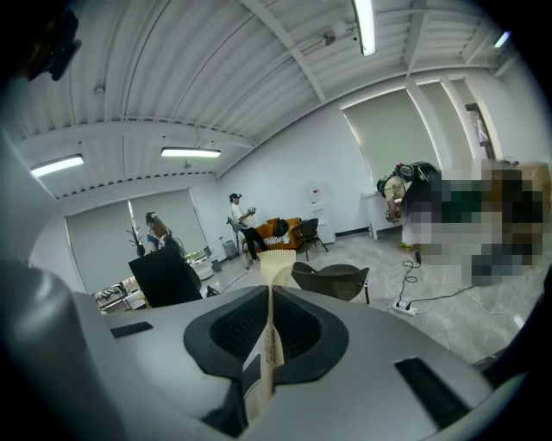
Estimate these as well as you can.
the surface at (x=172, y=162) or the surface at (x=253, y=104) nearer to camera
surface at (x=253, y=104)
I'd like to know which is nearer the camera: the surface at (x=208, y=254) or the surface at (x=303, y=119).
surface at (x=303, y=119)
4 metres — is the surface at (x=319, y=110) closer than that to the camera? Write 1 for yes and 0 for no.
1
For this image, is the surface at (x=338, y=183) less than 1 metre away from the camera? Write 1 for yes and 0 for no.
0
what is distance of the surface at (x=266, y=239) to the camera
(Unit: metres)
3.05
